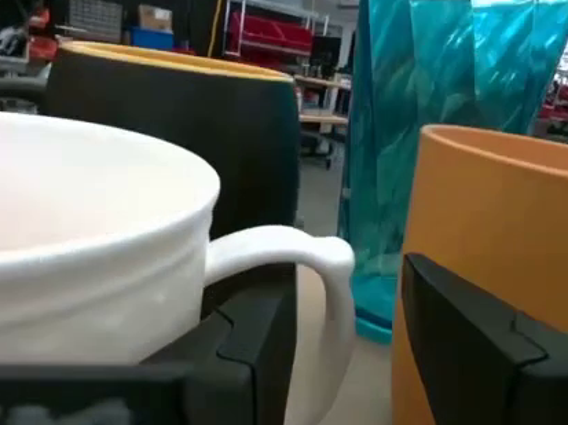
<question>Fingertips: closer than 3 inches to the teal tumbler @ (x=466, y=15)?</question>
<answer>Nope</answer>
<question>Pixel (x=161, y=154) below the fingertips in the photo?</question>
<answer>Nope.</answer>
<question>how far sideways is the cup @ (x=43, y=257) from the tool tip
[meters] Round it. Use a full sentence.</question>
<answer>In the left-right direction, the cup @ (x=43, y=257) is displaced from the claw by 0.04 meters left.</answer>
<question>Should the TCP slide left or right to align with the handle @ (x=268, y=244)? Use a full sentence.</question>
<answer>Relative to my fingers, the handle @ (x=268, y=244) is on my left.</answer>
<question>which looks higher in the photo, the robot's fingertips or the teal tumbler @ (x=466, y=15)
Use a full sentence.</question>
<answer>In the photo, the teal tumbler @ (x=466, y=15) appears higher than the robot's fingertips.</answer>
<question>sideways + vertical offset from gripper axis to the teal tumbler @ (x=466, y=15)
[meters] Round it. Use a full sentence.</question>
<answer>To center the teal tumbler @ (x=466, y=15) on the tool axis, the gripper moves 0.05 meters right and 0.06 meters up.</answer>
